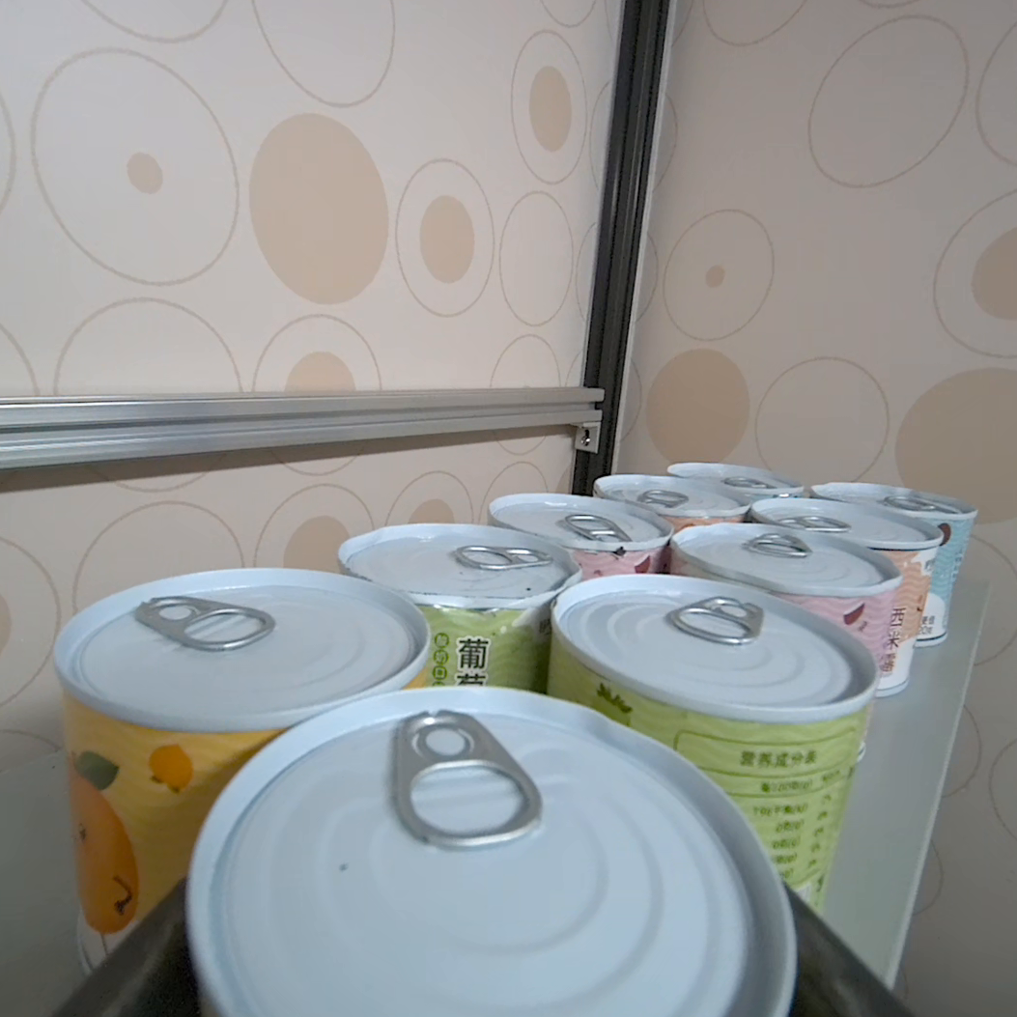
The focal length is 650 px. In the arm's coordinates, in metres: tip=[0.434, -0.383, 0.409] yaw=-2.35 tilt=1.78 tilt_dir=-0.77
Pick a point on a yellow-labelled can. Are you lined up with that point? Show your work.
Yellow-labelled can: at (484, 916)
Where the gripper would land if lowered straight down: (474, 916)
Error right in the picture ~ 0.001 m
Error up in the picture ~ -0.015 m
Picture right, in the arm's axes = (cos(yaw), sin(yaw)) = (cos(-2.35), sin(-2.35)) = (-0.703, -0.711)
Picture up, in the arm's axes = (-sin(yaw), cos(yaw)) = (0.711, -0.703)
Move = error right * picture right + error up * picture up = 0.001 * (-0.703, -0.711) + (-0.015) * (0.711, -0.703) = (-0.011, 0.010) m
Target = tip + move = (0.434, -0.383) + (-0.011, 0.010) = (0.423, -0.373) m
Length of the move = sqrt((-0.011)**2 + 0.010**2) = 0.015 m
Lined up (within 0.02 m)? 0.015 < 0.02, so yes
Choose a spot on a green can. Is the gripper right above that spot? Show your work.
Green can: at (716, 684)
Where the gripper would land if lowered straight down: (474, 916)
Error right in the picture ~ 0.051 m
Error up in the picture ~ 0.048 m
Picture right, in the arm's axes = (cos(yaw), sin(yaw)) = (cos(-2.35), sin(-2.35)) = (-0.703, -0.711)
Picture up, in the arm's axes = (-sin(yaw), cos(yaw)) = (0.711, -0.703)
Move = error right * picture right + error up * picture up = 0.051 * (-0.703, -0.711) + 0.048 * (0.711, -0.703) = (-0.002, -0.070) m
Target = tip + move = (0.434, -0.383) + (-0.002, -0.070) = (0.432, -0.453) m
Length of the move = sqrt((-0.002)**2 + (-0.070)**2) = 0.070 m
Lined up (within 0.02 m)? 0.070 >= 0.02, so no
